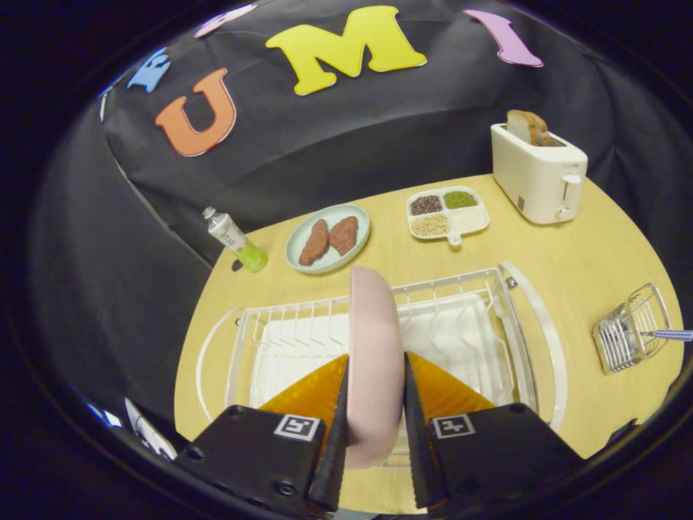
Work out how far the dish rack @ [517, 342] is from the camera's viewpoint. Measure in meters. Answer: about 0.199m
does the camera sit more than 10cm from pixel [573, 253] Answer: yes
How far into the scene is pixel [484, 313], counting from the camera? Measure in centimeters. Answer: about 27.1cm
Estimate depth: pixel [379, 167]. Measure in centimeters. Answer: about 60.5cm
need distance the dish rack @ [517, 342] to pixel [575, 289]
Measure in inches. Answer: about 6.7in
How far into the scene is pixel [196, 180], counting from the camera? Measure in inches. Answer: about 24.5in
